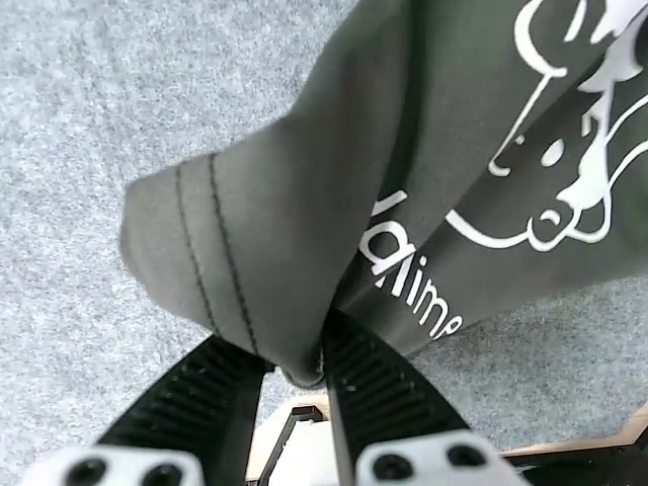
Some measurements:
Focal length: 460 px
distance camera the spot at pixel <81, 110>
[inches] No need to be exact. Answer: roughly 9 in
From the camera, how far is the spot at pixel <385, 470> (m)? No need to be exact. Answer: roughly 0.07 m
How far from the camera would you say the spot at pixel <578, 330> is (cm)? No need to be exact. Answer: roughly 22 cm
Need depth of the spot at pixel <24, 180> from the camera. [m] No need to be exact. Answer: roughly 0.23 m
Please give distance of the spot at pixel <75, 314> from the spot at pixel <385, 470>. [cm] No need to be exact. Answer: roughly 24 cm
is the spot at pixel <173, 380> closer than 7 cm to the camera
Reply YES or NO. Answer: NO
